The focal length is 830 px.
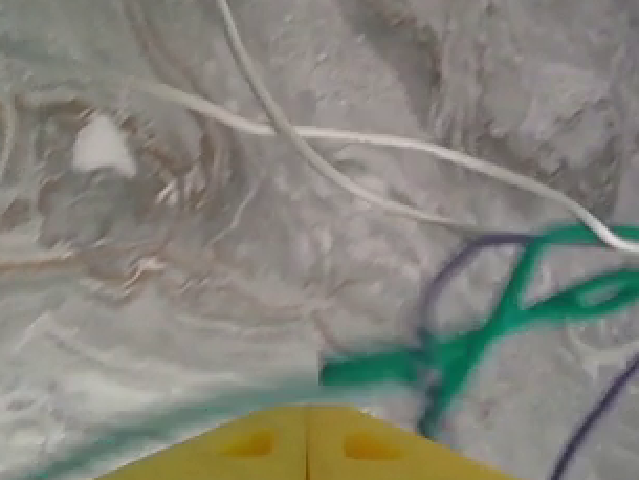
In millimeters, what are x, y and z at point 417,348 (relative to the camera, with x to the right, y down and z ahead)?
(41, 44, 353)

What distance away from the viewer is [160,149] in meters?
0.247

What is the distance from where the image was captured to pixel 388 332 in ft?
1.104

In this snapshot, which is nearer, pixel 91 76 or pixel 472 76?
pixel 91 76

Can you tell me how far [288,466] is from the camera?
78 mm

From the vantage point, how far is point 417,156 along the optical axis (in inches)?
14.39

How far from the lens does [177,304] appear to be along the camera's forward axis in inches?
9.80

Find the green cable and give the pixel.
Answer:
(441, 363)

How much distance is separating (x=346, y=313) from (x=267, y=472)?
0.239 metres

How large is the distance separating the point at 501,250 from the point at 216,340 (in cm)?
20.4

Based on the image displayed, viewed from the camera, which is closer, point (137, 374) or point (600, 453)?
point (137, 374)

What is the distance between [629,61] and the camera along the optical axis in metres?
0.621

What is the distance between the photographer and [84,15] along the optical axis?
22.7 cm

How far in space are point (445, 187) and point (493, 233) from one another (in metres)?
0.050

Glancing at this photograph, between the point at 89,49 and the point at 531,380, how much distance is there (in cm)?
30.0

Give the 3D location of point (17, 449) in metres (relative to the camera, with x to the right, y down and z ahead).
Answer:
(-0.074, 0.051, 0.206)

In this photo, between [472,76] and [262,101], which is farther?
[472,76]

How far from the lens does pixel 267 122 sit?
0.939ft
